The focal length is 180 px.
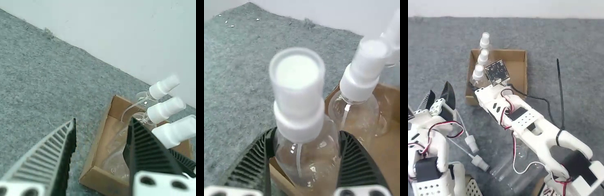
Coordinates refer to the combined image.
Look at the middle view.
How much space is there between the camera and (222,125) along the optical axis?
278mm

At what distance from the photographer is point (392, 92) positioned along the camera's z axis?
186 mm

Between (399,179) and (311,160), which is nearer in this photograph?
(311,160)

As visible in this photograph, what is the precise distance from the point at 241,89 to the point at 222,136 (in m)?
0.09

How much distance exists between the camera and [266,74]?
13.59 inches

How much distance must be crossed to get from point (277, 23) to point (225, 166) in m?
0.38

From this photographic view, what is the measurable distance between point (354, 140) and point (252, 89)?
0.24m

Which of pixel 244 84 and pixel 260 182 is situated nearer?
pixel 260 182

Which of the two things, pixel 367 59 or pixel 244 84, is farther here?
pixel 244 84

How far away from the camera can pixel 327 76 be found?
0.32m

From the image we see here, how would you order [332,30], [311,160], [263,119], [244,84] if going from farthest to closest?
[332,30] > [244,84] > [263,119] > [311,160]

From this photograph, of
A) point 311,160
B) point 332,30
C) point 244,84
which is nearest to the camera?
point 311,160

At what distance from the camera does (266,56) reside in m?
0.39

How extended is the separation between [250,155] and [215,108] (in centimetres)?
23.2

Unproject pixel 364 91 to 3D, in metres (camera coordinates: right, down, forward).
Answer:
(0.043, -0.004, 0.124)

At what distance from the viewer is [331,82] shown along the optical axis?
0.31 m

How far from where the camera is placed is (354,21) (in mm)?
381

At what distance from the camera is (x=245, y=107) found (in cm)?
29.5

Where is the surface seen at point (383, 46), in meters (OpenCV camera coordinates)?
(0.047, -0.030, 0.105)

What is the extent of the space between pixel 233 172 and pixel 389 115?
186 mm

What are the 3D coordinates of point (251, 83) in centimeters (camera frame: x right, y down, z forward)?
(-9.0, -2.7, 33.4)

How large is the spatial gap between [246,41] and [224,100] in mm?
187

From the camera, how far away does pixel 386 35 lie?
0.14 meters
